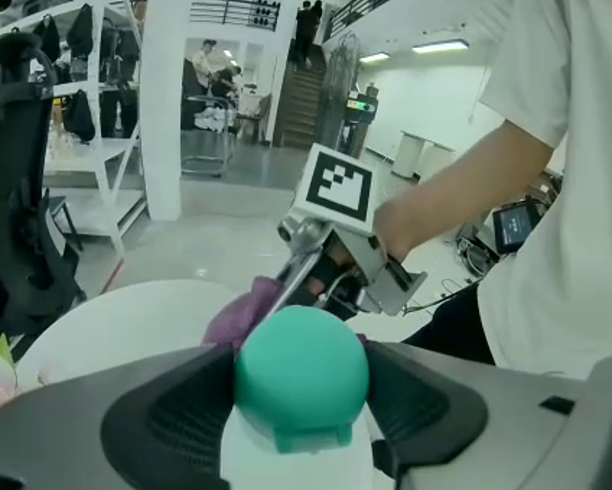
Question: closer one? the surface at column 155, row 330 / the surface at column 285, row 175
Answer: the surface at column 155, row 330

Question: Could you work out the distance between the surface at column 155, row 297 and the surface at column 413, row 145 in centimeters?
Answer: around 413.9 centimetres

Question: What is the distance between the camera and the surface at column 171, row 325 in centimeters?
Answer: around 29.5 centimetres

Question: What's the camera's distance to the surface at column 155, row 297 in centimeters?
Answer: around 32.4 centimetres

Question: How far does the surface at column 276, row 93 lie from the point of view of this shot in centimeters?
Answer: around 293.5 centimetres

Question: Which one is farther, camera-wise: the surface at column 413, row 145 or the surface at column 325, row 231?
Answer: the surface at column 413, row 145

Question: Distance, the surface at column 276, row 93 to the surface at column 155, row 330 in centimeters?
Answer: around 364.1 centimetres

